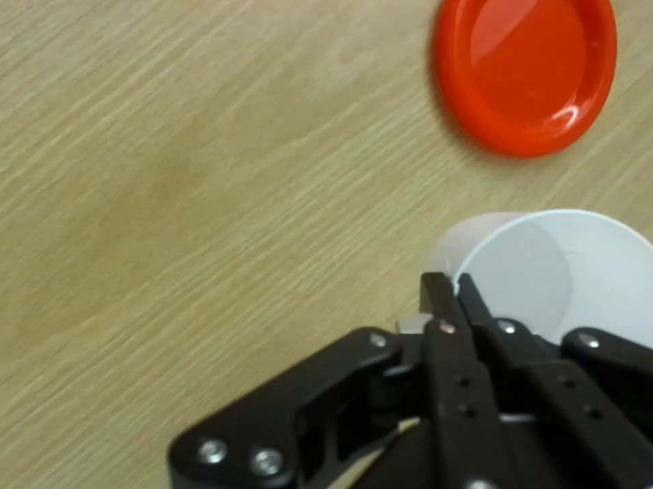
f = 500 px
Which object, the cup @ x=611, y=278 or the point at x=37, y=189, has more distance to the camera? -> the point at x=37, y=189
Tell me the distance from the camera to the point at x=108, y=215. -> 27.1 centimetres
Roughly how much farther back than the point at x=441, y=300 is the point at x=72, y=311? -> 13.2 centimetres
